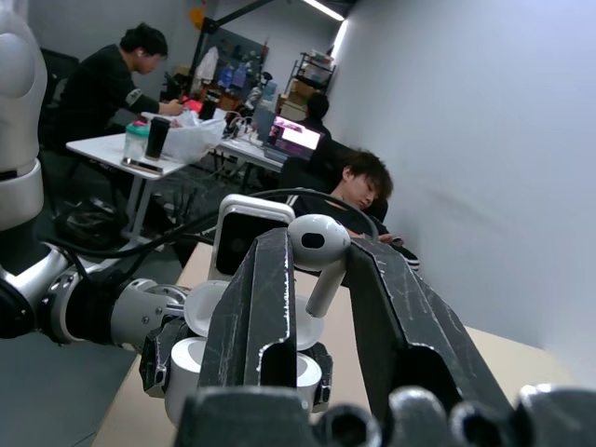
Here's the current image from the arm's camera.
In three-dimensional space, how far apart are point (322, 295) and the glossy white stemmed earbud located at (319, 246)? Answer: They're about 27 mm apart.
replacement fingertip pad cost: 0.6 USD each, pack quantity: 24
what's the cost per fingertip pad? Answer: Each fingertip pad costs 0.6 USD.
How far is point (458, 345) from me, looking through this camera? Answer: Depth: 61 mm.
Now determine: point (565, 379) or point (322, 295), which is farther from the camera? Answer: I think point (565, 379).
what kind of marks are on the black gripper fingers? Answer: Light scratches and scuffs
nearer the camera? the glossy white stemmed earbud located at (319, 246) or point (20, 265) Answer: The glossy white stemmed earbud located at (319, 246), it seems.
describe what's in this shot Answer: A dark gripper holds a white earbud above a tabletop while another robot arm holds its open case, with people sitting in an office or lab behind.
